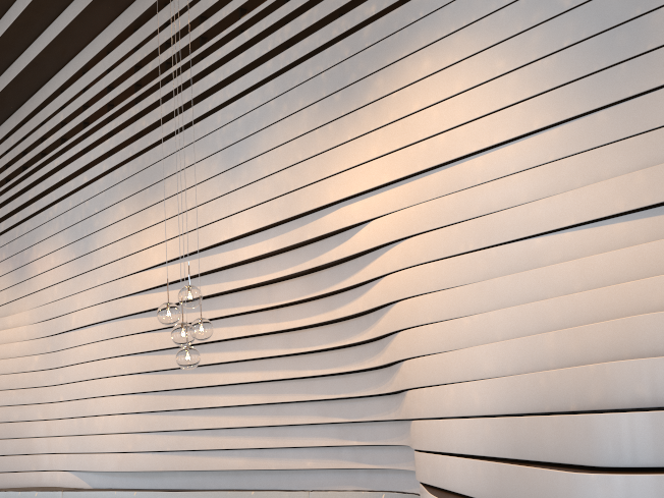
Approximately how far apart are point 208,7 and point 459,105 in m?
3.15

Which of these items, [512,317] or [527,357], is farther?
[512,317]

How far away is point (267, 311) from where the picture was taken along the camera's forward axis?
6.94m

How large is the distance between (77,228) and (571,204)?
5958 mm

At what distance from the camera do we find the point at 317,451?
23.0 ft

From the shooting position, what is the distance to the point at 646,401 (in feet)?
10.2

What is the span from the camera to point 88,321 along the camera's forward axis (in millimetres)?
8747

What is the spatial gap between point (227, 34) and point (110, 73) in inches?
86.6

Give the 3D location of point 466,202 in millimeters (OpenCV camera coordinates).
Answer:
(742, -252, 5061)

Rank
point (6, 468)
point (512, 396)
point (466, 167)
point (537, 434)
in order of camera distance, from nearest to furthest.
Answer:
point (537, 434) < point (512, 396) < point (466, 167) < point (6, 468)

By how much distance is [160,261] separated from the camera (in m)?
7.72

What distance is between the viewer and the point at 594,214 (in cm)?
437

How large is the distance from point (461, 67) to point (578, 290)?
156 centimetres

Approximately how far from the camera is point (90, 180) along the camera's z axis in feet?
29.5

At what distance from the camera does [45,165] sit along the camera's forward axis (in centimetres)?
1019

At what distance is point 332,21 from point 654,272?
3.17 metres

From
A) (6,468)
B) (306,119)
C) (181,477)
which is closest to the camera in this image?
(306,119)

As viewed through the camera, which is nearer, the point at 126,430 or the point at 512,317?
the point at 512,317

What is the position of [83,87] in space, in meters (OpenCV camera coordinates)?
(-2.61, -1.69, 9.48)

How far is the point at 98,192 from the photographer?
8.78 meters

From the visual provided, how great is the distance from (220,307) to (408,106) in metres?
2.59

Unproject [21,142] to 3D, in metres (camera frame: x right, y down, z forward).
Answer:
(-3.80, -1.31, 11.01)

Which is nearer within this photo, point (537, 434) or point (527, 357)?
point (537, 434)
